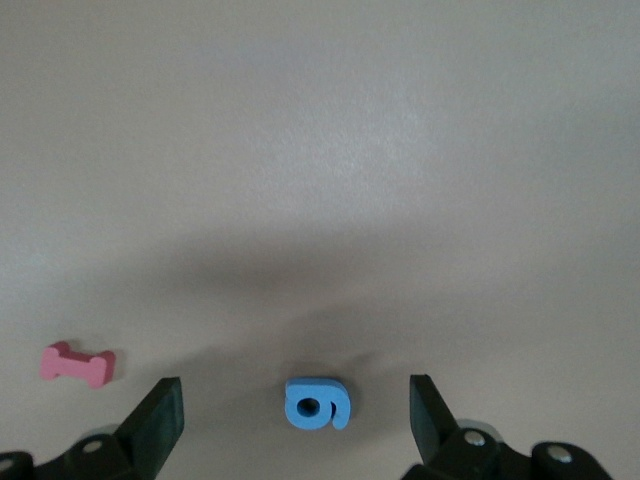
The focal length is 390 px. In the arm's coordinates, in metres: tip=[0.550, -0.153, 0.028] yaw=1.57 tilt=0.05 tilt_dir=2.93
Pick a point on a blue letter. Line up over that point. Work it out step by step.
Blue letter: pixel (317, 403)
Where the gripper would land: (299, 353)
Offset right in the picture ≈ 0.008 m
Offset up in the picture ≈ -0.026 m
Picture right, in the arm's axes = (cos(yaw), sin(yaw)) = (cos(1.57), sin(1.57)) = (0.001, 1.000)
Picture up, in the arm's axes = (-sin(yaw), cos(yaw)) = (-1.000, 0.001)
Move = offset right × picture right + offset up × picture up = 0.008 × (0.001, 1.000) + (-0.026) × (-1.000, 0.001) = (0.026, 0.008) m
Goal = tip + move = (0.550, -0.153) + (0.026, 0.008) = (0.576, -0.145) m
Length of the move = √(0.026² + 0.008²) = 0.027 m
Lined up to begin with (within 0.02 m)? 0.027 ≥ 0.02, so no
